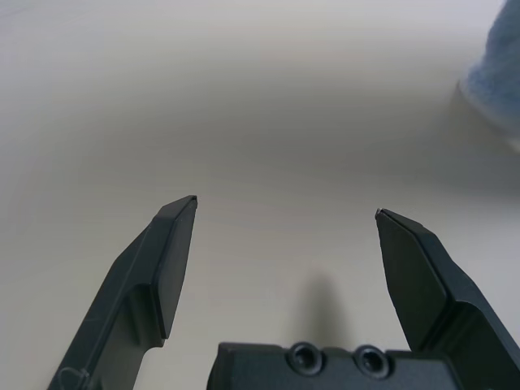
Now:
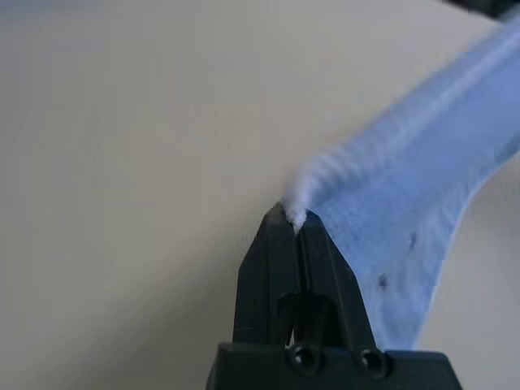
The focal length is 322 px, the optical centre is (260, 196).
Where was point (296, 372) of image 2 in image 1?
on the gripper
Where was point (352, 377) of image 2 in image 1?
on the gripper
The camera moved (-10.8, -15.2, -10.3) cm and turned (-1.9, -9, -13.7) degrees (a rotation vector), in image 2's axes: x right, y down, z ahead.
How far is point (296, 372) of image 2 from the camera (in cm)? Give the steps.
Match in image 1: it moves with the camera, so can't triangulate
Estimated depth ≈ 5.8 cm
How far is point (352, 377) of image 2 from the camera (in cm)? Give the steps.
Match in image 1: it moves with the camera, so can't triangulate
Estimated depth ≈ 5.9 cm
